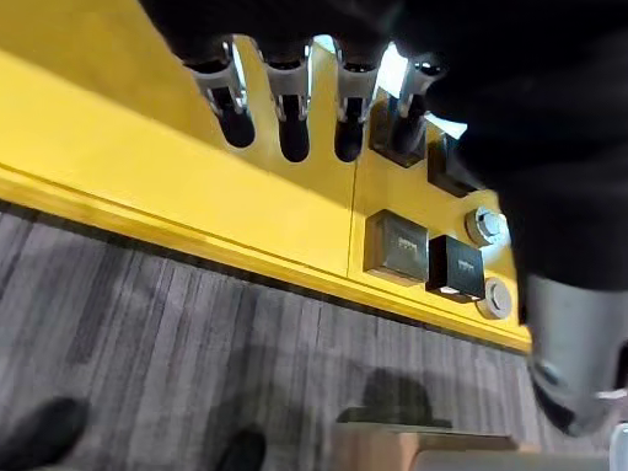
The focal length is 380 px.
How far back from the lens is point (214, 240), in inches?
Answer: 19
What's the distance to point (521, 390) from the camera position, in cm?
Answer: 104
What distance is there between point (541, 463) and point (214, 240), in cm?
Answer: 45
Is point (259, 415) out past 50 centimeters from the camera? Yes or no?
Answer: yes
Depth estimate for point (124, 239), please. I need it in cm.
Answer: 61
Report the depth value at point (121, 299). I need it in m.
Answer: 0.58
